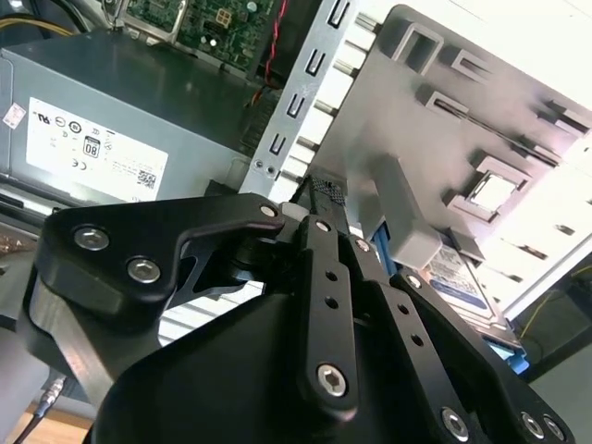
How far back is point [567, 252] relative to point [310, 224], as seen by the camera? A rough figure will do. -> Point [567, 252] is farther by 303 mm.
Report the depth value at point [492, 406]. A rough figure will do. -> Its depth is about 88 mm.
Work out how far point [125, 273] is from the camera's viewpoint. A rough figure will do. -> Roughly 71 mm from the viewpoint.
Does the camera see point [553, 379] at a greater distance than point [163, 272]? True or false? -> true
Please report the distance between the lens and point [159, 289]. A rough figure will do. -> 72 mm, roughly.
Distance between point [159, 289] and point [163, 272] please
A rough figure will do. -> About 5 mm.
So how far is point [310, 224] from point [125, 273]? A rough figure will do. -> The distance is about 65 mm.
